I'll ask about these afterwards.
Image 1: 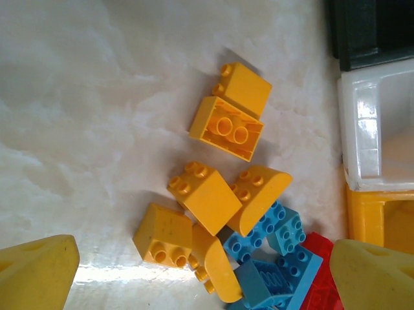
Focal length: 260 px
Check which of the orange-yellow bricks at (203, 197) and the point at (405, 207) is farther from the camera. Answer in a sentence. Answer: The point at (405, 207) sits farther back.
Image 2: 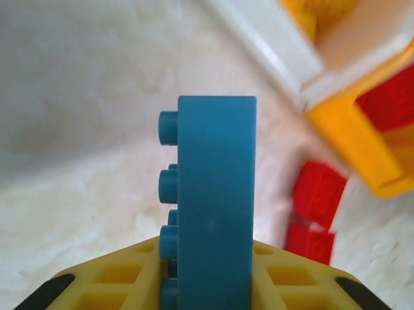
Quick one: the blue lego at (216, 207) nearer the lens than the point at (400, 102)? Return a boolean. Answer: true
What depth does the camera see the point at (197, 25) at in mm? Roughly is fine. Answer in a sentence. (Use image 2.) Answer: The point at (197, 25) sits about 171 mm away.
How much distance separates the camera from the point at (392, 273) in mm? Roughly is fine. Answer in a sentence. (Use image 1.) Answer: It's roughly 66 mm from the lens.
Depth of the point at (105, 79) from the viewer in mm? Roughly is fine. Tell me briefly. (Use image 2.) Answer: About 147 mm from the camera.
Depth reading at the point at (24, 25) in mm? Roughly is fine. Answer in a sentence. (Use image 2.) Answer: The camera is 129 mm from the point at (24, 25).
